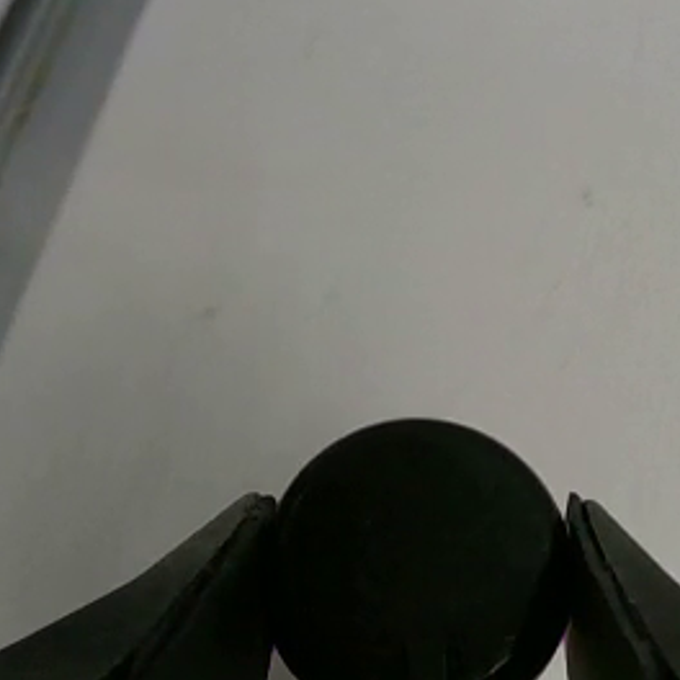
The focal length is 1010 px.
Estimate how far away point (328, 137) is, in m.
0.275
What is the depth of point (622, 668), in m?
0.097
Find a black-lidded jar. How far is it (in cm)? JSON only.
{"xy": [421, 539], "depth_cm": 12.9}
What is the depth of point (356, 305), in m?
0.258
